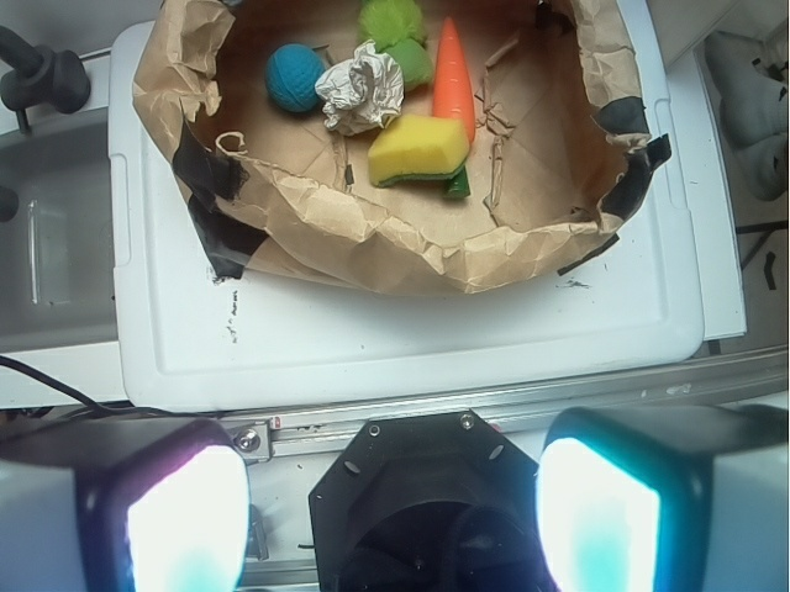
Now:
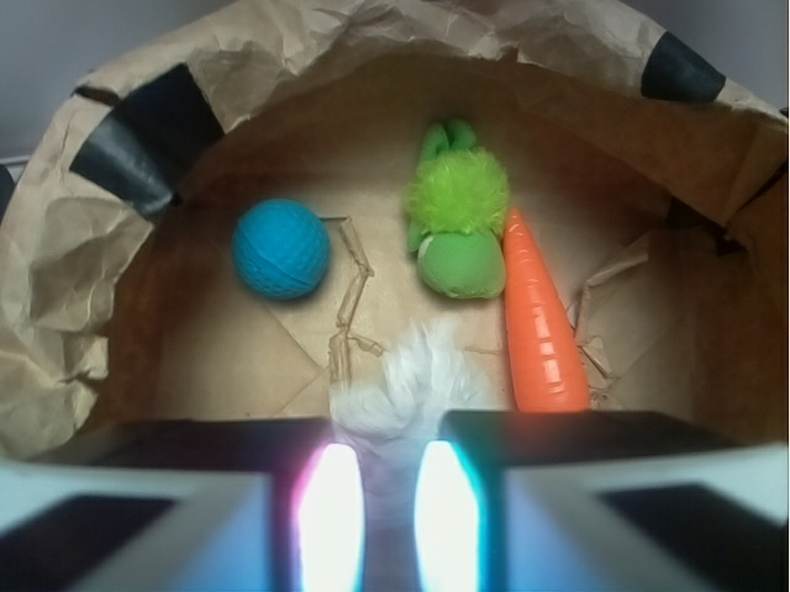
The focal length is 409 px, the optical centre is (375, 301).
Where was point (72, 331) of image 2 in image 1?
[201, 71]
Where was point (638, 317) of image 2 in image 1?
[524, 88]
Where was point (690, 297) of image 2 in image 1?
[555, 71]
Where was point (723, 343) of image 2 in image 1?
[576, 91]
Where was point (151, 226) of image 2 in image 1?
[233, 19]
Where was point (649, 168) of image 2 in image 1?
out of view
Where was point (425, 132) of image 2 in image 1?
out of view
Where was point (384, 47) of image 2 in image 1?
out of view
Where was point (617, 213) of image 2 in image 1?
[504, 26]
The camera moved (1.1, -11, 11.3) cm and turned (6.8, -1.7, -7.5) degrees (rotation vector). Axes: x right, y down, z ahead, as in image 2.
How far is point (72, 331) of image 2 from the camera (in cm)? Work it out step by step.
Match in image 1: (201, 71)
Lens distortion: too large to triangulate
Depth: about 10.1 cm
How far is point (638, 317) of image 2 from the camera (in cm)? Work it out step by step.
Match in image 1: (524, 88)
Lens distortion: too large to triangulate
Depth: about 18.2 cm
